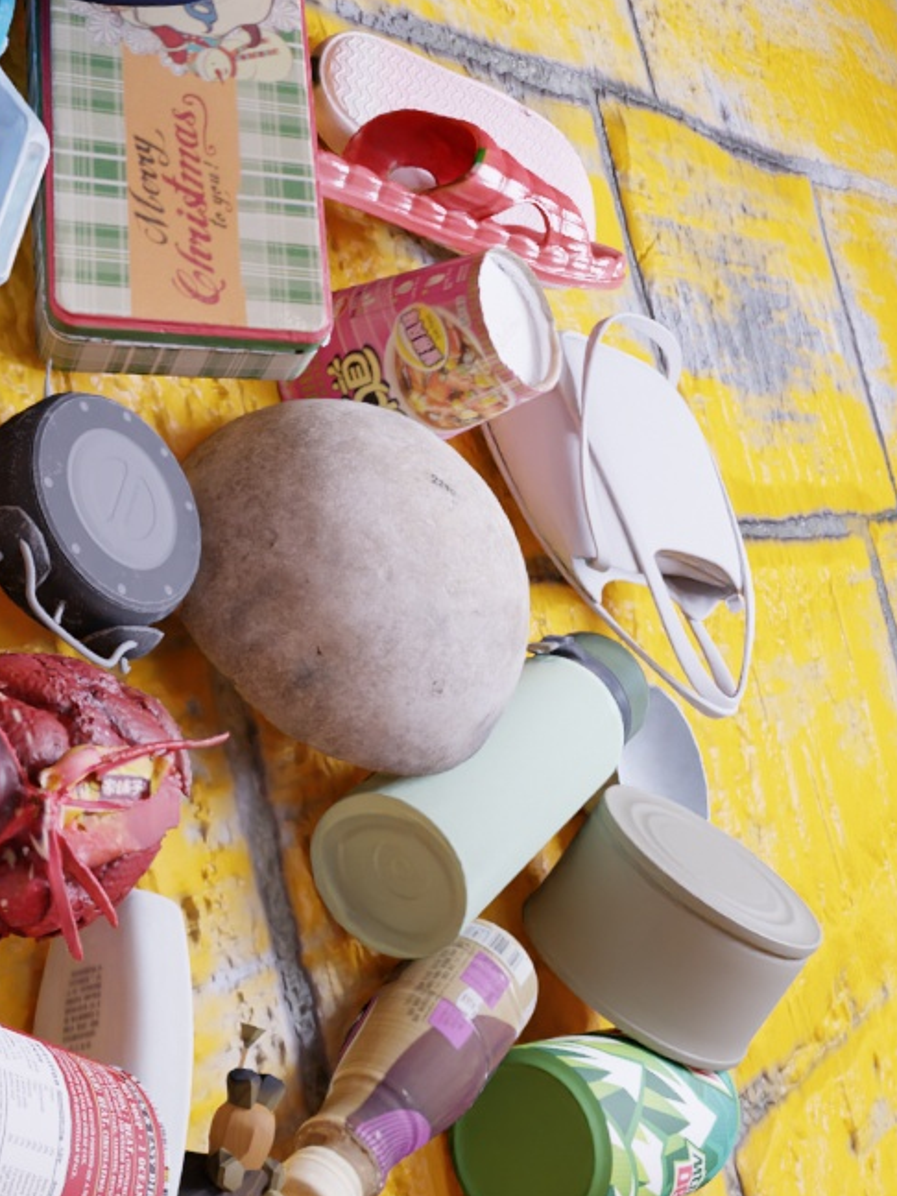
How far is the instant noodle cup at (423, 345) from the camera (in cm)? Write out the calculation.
Edges: (283, 395), (553, 320)
Actual size parallel to the image plane ≈ 13.2 cm
Size in pixels = √((553 − 283)² + (395 − 320)²) = 280 px
Focal length ≈ 1690 px
Depth = focal length × actual size / size in pixels = 1690 × 13.2 / 280 = 79.7 cm
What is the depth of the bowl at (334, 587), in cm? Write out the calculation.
Edges: (361, 402), (361, 770)
Actual size parallel to the image plane ≈ 15.4 cm
Size in pixels = 770 − 402 = 368 px
Depth = focal length × actual size / size in pixels = 1690 × 15.4 / 368 = 70.7 cm
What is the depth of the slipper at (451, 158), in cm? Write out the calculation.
Edges: (316, 131), (618, 252)
Actual size parallel to the image plane ≈ 17.9 cm
Size in pixels = √((618 − 316)² + (252 − 131)²) = 325 px
Depth = focal length × actual size / size in pixels = 1690 × 17.9 / 325 = 93.1 cm
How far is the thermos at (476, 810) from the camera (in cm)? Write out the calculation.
Edges: (339, 925), (621, 644)
Actual size parallel to the image plane ≈ 18.7 cm
Size in pixels = √((621 − 339)² + (925 − 644)²) = 398 px
Depth = focal length × actual size / size in pixels = 1690 × 18.7 / 398 = 79.4 cm
